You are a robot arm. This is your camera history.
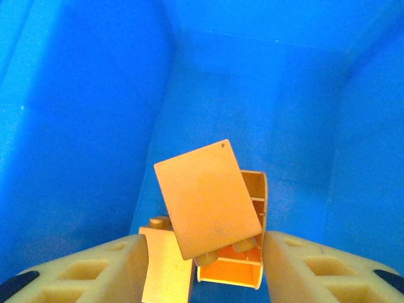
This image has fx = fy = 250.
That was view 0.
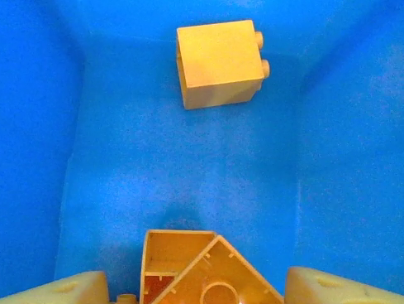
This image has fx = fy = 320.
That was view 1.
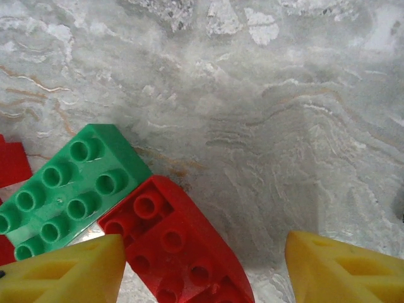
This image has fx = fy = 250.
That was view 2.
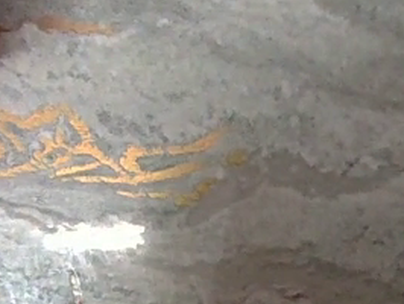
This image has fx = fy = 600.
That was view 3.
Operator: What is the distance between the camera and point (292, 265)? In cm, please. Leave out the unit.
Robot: 9.1
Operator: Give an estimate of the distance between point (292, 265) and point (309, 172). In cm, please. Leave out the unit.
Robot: 1.5
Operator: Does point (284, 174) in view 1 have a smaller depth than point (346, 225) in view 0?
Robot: No.
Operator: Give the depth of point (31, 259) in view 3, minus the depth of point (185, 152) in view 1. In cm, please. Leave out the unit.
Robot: -7.2
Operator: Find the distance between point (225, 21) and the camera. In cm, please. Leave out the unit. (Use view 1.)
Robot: 16.9
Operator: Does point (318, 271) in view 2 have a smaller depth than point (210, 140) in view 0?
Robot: Yes.
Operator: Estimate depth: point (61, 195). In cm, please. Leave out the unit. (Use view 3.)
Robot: 10.1
